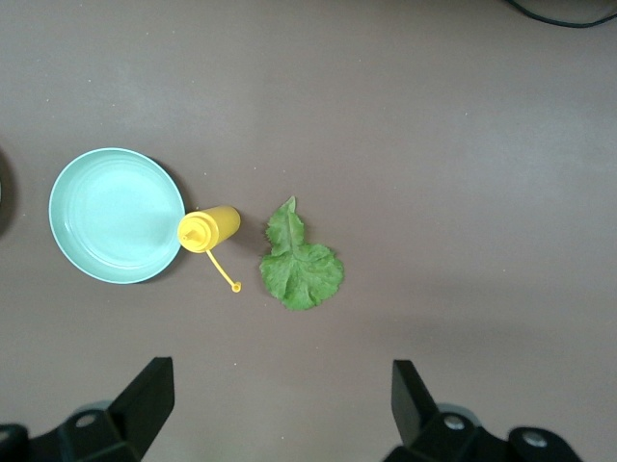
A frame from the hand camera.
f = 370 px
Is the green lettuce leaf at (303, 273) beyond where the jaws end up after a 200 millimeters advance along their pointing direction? Yes.
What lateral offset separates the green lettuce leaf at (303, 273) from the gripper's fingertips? 3 millimeters to the right.
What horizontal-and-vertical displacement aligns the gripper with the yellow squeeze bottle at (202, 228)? 106 millimeters to the left, 35 millimeters up.
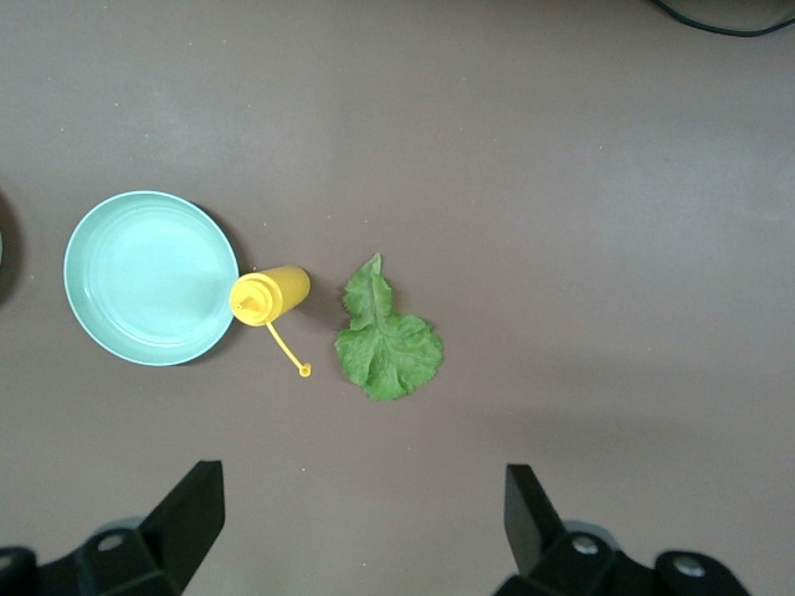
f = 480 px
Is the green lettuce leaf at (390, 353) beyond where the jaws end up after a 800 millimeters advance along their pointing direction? No.
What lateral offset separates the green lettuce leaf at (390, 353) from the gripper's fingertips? 3 millimeters to the right.
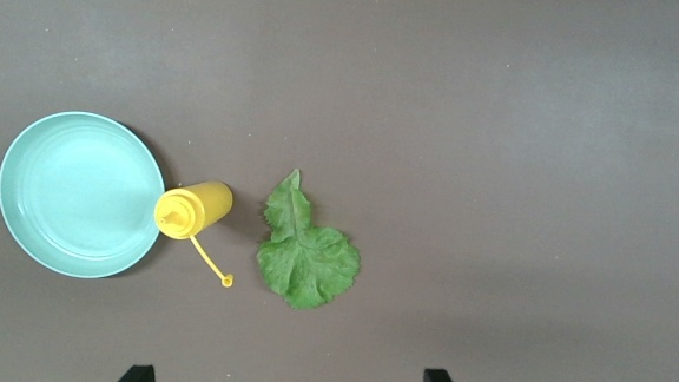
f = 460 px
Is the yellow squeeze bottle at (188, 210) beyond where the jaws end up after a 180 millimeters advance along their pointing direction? Yes.
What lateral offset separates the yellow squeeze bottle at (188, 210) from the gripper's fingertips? 109 millimeters to the left.
